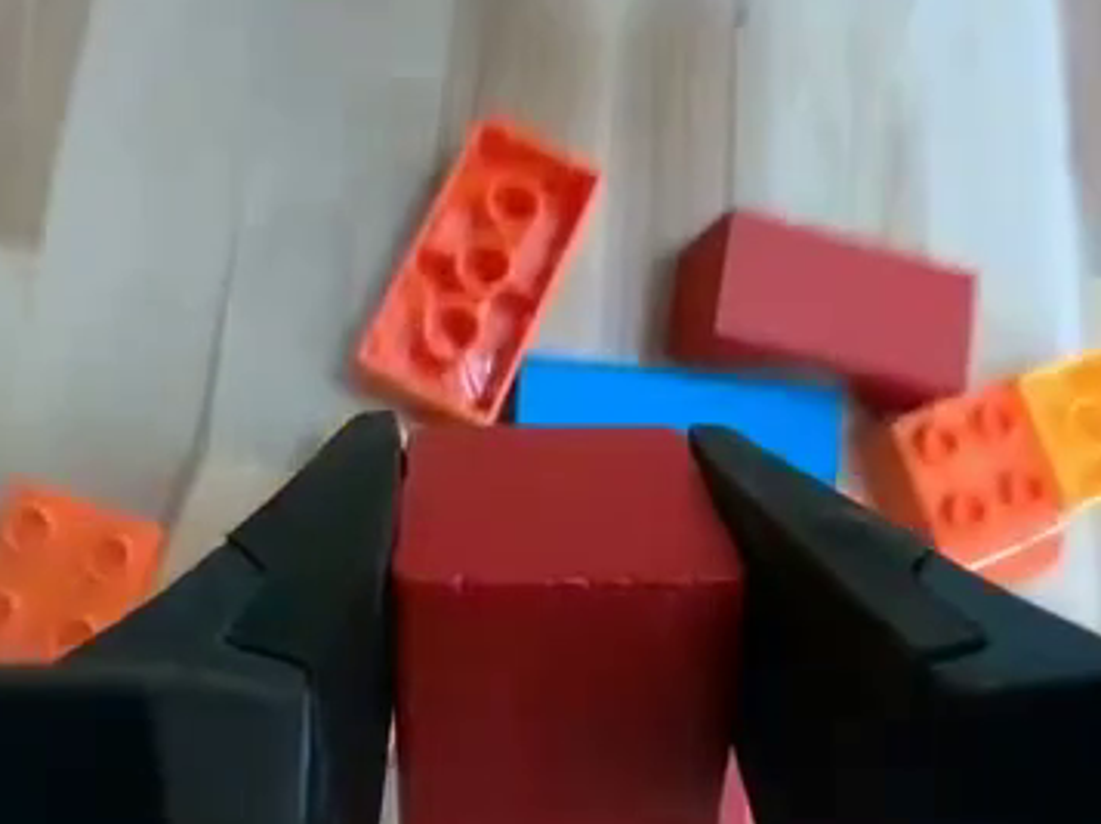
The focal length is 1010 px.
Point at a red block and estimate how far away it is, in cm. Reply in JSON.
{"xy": [565, 612], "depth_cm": 8.1}
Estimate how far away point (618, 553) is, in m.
0.08
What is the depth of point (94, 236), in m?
0.23
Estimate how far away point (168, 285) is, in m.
0.23
